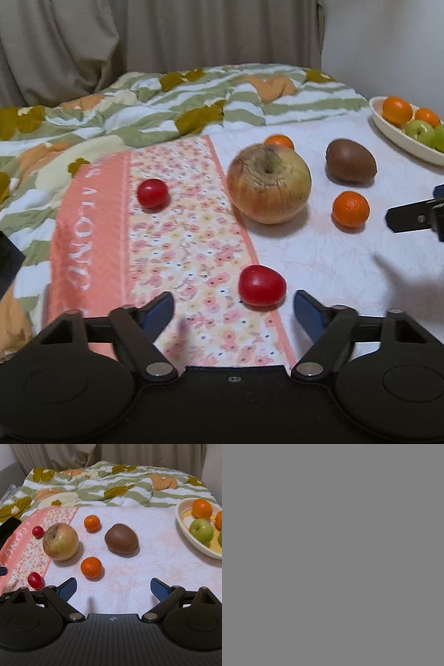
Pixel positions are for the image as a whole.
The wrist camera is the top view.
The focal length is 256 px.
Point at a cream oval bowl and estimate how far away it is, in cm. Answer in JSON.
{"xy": [406, 143], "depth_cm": 29.0}
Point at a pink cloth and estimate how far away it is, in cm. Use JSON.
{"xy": [338, 273], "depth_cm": 20.0}
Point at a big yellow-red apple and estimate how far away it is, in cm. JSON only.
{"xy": [269, 183], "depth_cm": 19.1}
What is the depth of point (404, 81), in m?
0.729
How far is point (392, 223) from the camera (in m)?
0.164
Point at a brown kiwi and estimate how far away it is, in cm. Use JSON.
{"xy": [351, 164], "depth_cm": 24.5}
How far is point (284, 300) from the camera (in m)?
0.188
